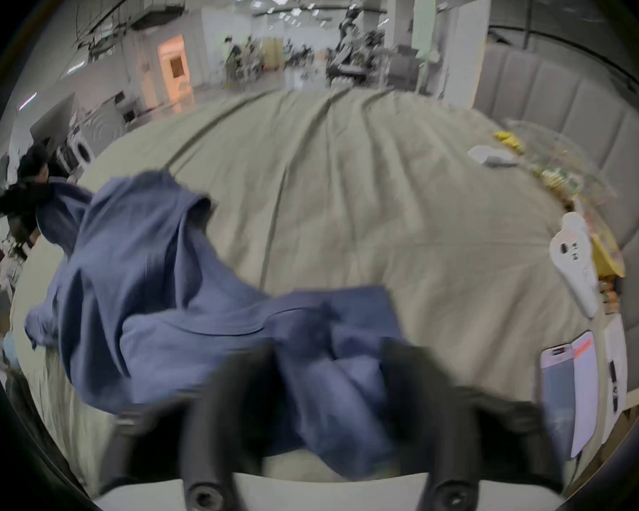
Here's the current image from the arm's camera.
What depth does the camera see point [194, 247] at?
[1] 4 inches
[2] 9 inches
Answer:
2
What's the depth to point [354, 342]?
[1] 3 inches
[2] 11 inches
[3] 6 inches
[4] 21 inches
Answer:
3
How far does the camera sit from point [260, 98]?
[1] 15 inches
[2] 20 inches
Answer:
2
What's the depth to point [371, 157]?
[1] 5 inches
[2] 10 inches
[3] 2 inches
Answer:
2
